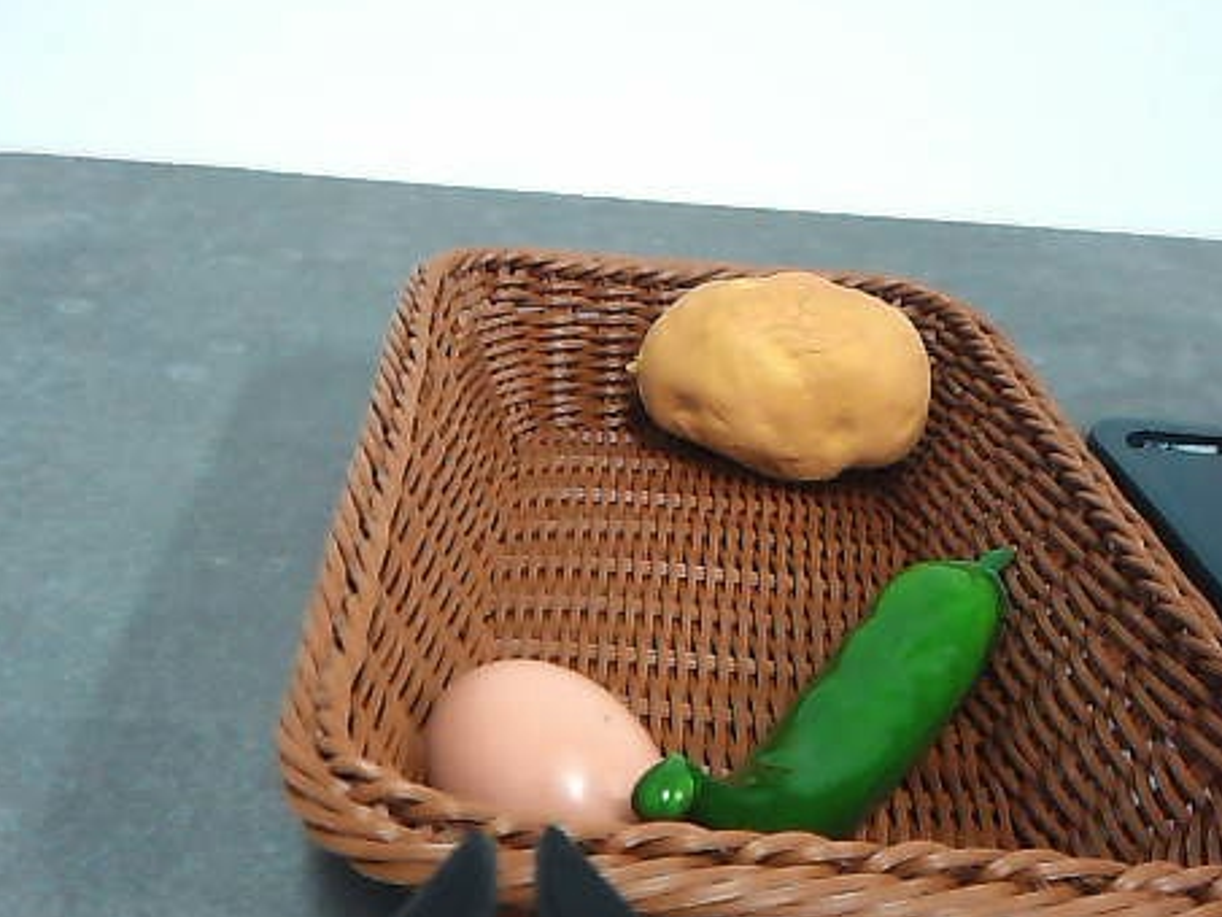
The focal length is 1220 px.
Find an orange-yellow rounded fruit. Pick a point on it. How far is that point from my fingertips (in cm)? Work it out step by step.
Where the fingertips would meet: at (526, 867), depth ≈ 12.3 cm
Orange-yellow rounded fruit: at (794, 370), depth ≈ 37.1 cm
Forward = object depth - fingertip depth = 37.1 - 12.3 = 24.8 cm
Right of the fingertips ≈ 8.3 cm
Down from the fingertips ≈ -9.1 cm
Straight-line distance = sqrt(forward^2 + right^2 + down^2) = sqrt(24.8^2 + 8.3^2 + (-9.1)^2) = 27.7 cm
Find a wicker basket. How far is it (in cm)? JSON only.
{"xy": [1123, 807], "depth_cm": 26.1}
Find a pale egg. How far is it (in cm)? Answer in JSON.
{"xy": [530, 740], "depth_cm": 24.1}
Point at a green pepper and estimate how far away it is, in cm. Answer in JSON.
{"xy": [859, 726], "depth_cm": 27.0}
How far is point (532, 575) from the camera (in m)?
0.361
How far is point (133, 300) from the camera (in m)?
0.530
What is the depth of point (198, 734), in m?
0.305
